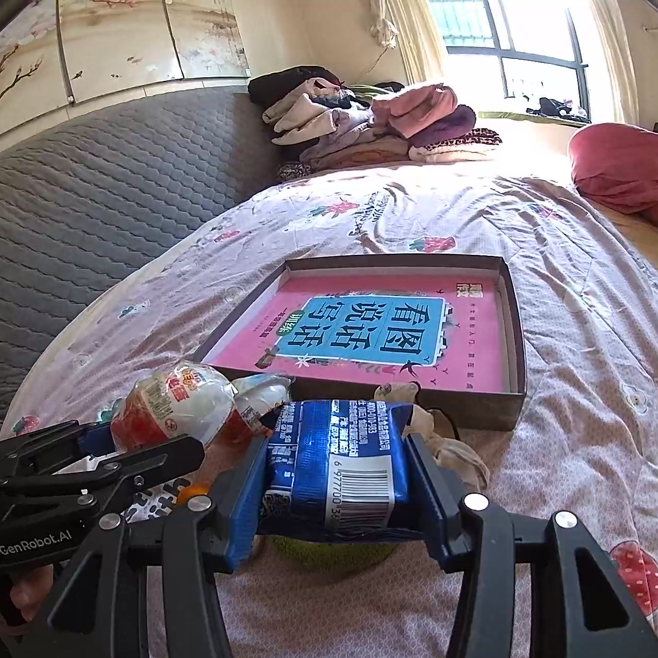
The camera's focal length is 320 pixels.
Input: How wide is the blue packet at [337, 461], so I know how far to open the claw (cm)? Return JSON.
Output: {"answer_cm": 4.7}
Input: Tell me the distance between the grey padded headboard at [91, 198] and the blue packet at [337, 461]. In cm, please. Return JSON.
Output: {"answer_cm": 94.6}
